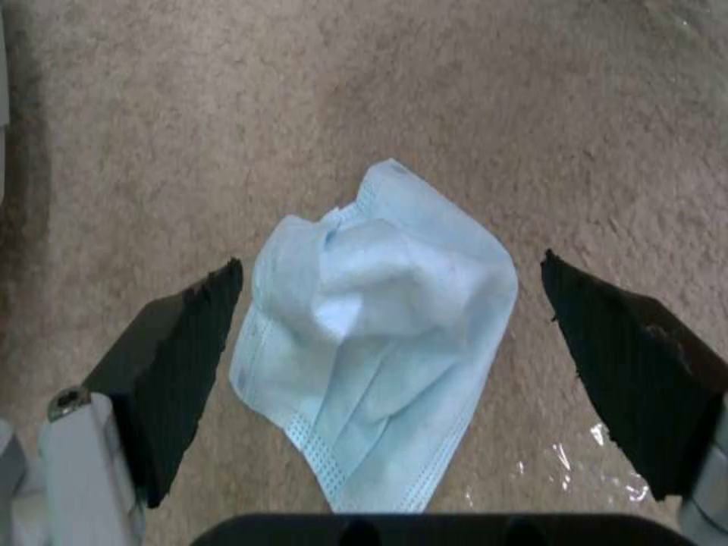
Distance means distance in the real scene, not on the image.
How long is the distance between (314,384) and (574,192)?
13.4cm

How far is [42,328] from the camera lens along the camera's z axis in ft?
0.562

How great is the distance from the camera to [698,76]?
18.3 cm

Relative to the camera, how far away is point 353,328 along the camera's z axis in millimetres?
115

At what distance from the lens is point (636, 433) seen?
8.4 cm

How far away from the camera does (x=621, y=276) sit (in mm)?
158

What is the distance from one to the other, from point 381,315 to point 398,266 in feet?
0.046

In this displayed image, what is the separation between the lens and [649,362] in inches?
3.15

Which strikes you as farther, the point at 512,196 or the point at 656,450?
the point at 512,196

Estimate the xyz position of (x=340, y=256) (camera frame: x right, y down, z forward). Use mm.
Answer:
(-7, -4, 113)

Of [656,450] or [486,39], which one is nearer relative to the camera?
[656,450]

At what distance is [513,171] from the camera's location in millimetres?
176

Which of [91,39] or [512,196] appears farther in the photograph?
[91,39]

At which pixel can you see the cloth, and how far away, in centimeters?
[379, 333], 12.3 centimeters

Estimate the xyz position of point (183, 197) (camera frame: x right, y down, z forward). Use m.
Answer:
(-0.092, -0.029, 0.186)

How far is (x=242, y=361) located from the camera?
0.146 metres

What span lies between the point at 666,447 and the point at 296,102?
18.4 centimetres

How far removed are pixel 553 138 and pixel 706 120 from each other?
2.83 inches
